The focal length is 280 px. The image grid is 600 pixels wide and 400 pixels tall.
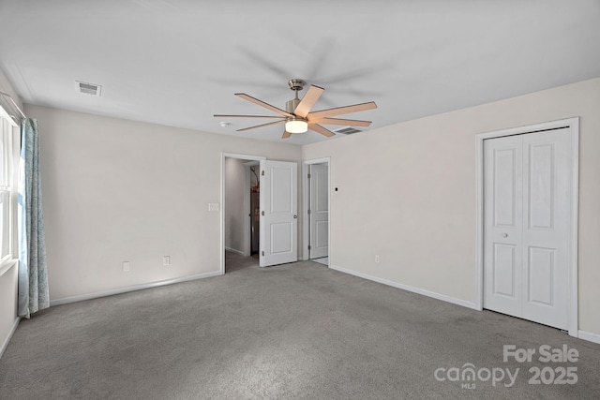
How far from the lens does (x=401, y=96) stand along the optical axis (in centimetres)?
308

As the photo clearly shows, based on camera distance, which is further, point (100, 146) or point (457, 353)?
point (100, 146)

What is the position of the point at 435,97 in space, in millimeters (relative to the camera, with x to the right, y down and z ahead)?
(1478, -1115, 3105)

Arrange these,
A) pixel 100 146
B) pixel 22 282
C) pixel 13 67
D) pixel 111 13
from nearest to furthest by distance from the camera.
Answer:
pixel 111 13
pixel 13 67
pixel 22 282
pixel 100 146

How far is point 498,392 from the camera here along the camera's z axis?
1966mm

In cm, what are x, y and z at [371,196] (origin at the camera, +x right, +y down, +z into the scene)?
(116, -6, 459)

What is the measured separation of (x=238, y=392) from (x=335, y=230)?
354 cm

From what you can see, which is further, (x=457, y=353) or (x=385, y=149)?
(x=385, y=149)

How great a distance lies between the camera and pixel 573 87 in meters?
2.73

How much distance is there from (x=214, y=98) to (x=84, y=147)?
197 cm

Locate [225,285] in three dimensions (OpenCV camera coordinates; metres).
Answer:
(-1.12, 1.29, 4.29)

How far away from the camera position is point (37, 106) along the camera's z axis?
3391 mm

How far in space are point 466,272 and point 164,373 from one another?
3378 mm

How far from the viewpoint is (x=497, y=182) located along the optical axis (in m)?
3.28

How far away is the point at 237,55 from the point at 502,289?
12.1ft

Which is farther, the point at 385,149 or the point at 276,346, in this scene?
the point at 385,149

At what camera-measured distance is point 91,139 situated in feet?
12.2

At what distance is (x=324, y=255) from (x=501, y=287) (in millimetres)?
3474

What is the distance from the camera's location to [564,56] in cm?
220

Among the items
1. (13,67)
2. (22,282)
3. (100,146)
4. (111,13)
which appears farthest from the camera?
(100,146)

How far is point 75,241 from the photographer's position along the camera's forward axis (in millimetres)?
3615

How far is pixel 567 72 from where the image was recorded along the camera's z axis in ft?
8.16

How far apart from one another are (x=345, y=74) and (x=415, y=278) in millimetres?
2943
